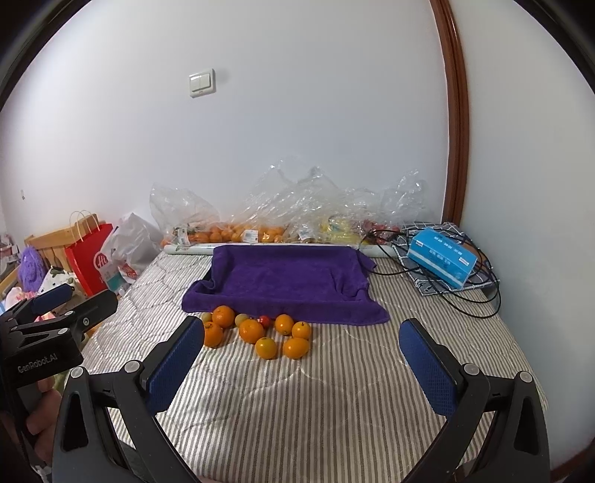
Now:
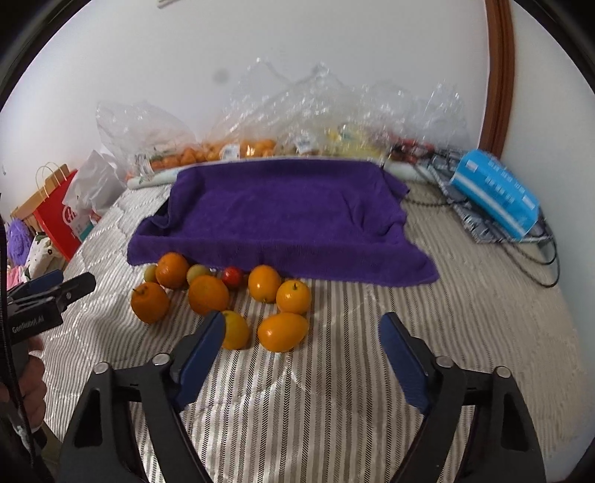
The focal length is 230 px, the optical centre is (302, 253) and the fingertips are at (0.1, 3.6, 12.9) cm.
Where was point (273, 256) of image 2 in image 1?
[288, 309]
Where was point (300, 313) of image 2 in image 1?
[305, 338]
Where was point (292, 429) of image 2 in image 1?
[302, 397]
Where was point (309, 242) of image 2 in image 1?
[309, 301]
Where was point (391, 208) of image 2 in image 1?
[359, 279]
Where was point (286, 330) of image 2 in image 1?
[298, 346]
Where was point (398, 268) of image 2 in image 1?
[360, 314]
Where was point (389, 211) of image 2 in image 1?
[358, 281]
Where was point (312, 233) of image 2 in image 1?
[311, 296]
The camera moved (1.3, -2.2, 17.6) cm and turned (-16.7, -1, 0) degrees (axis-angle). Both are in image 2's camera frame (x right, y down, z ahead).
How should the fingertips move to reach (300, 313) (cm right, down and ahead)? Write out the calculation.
In image 1: (305, 338)
Lens distortion: too large to triangulate
Depth by eye ≈ 19.3 cm
Right of the camera ≈ -0.2 cm
Down from the camera ≈ 5.2 cm
From the fingertips = (right, down, depth) - fingertips = (-0.2, 5.2, 19.3) - (0.1, 3.6, 12.9) = (-0.3, 1.6, 6.4) cm
Between the fingers? no
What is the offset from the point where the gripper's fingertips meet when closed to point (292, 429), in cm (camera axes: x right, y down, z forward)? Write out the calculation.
In image 1: (302, 397)
Lens distortion: significant, but it mostly cancels in the depth
Without the rotation = (302, 397) rotated by (16.7, 1, 0) degrees = (306, 316)
Parallax in y = 316 - 429 = -113 px
Pixels from centre = 316 - 253 = 63 px
Depth = (focal length × move down - pixels from centre × move ahead) / parallax = (230 × (-2.2) - 63 × 17.6) / (-113) = (-506 - 1108.8) / (-113) = -1614.8 / (-113) = 14.3 cm
Right of the camera ≈ -0.8 cm
Down from the camera ≈ 14.1 cm
From the fingertips = (right, down, depth) - fingertips = (-0.8, 14.1, 14.3) - (0.1, 3.6, 12.9) = (-0.9, 10.5, 1.4) cm
Between the fingers? no
